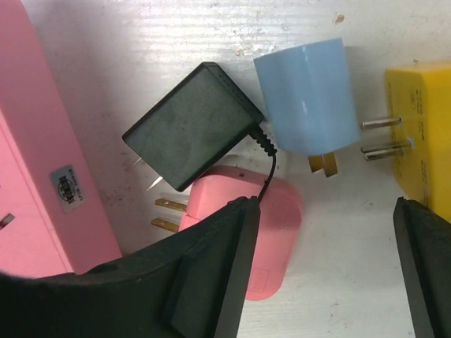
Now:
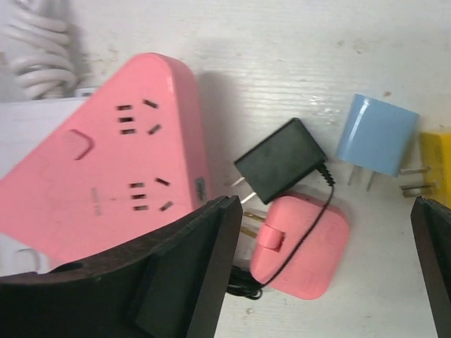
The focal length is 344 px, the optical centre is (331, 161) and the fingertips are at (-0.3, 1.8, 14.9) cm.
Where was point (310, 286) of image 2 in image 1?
[259, 284]
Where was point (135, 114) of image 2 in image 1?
out of view
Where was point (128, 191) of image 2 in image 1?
out of view
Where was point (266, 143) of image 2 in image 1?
[166, 104]
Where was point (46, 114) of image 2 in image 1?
out of view
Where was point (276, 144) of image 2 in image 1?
[182, 105]
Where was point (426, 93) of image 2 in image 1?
[394, 15]
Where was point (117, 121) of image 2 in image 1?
out of view
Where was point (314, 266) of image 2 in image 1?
[263, 260]
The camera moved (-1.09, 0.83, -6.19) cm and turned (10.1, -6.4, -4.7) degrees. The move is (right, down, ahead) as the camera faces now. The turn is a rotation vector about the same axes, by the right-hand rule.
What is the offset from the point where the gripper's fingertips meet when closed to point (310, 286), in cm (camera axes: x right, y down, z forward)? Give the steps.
Match in image 1: (259, 284)
Lens distortion: small
Corrected for the turn = (259, 284) rotated by (-10.1, 6.4, 4.7) degrees = (281, 349)
Shift in y = 349 - 286 = 63 px
Pixels from centre = 349 - 161 = 188 px
Depth = (focal length * move down - pixels from centre * move ahead) / shift = (344 * 0.83 - 188 * (-6.19)) / 63 = (285.52 - (-1163.72)) / 63 = 1449.24 / 63 = 23.0 cm
Right of the camera = (x - centre x) * depth / focal length = (310 - 331) * 23.0 / 344 = -1.4 cm
Down from the camera = (y - centre y) * depth / focal length = (286 - 161) * 23.0 / 344 = 8.4 cm
Offset = (right, down, depth) - fingertips = (-1.4, 8.4, 23.0) - (-0.3, 1.8, 14.9) = (-1.1, 6.6, 8.1) cm
Is that point where the fingertips would close? no
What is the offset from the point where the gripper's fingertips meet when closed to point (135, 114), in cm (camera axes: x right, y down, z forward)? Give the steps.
Match in image 1: out of view, so can't triangulate
Estimated depth ≈ 17.9 cm
Right of the camera ≈ -10.4 cm
Down from the camera ≈ -2.4 cm
Offset = (right, down, depth) - fingertips = (-10.4, -2.4, 17.9) - (-0.3, 1.8, 14.9) = (-10.1, -4.2, 3.0) cm
Is that point where the fingertips would close? no
